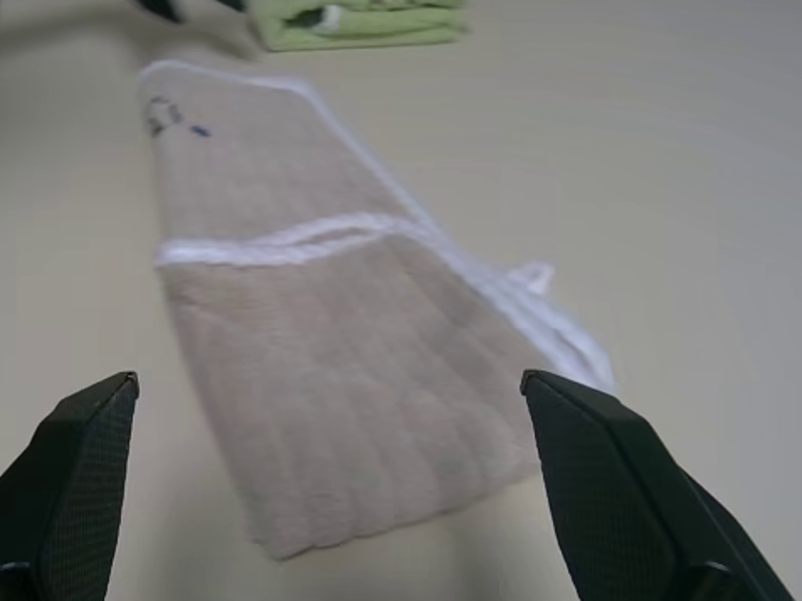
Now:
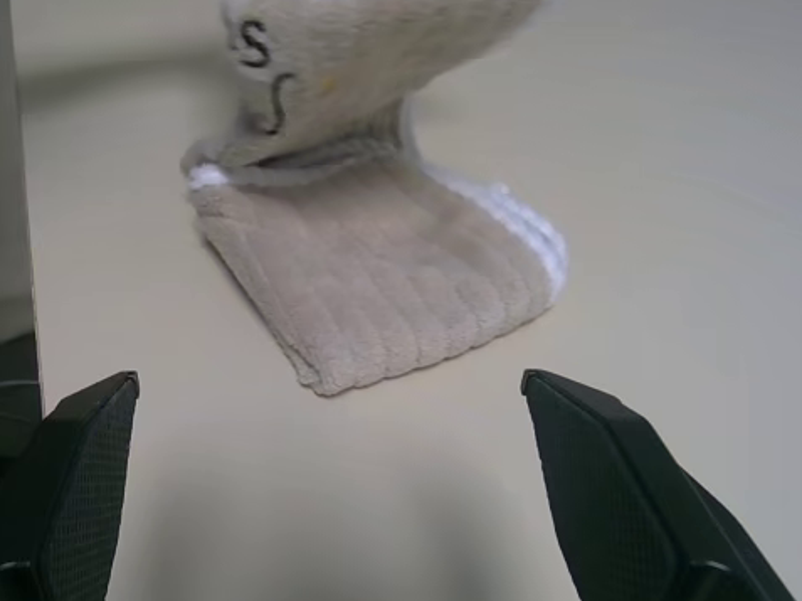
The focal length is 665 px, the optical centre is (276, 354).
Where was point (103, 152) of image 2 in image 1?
[61, 150]
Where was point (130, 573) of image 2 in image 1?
hidden
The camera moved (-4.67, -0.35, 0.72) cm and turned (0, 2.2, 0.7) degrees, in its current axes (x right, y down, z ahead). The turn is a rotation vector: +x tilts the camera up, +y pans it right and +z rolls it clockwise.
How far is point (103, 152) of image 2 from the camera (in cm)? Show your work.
In image 1: (61, 150)
Lens distortion: small
With the camera's turn undone = (61, 150) rotated by (0, -2.2, -0.7) degrees = (30, 150)
Parallax in x = 30 - 103 = -73 px
Pixels from centre = 30 - 276 = -246 px
Depth = (focal length × move right - pixels from centre × move ahead) / parallax = (665 × (-4.67) - (-246) × 0.72) / (-73) = (-3105.55 - (-177.12)) / (-73) = -2928.43 / (-73) = 40.1 cm
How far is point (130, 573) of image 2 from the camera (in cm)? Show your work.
In image 1: hidden, so can't triangulate
Depth by eye ≈ 19.8 cm
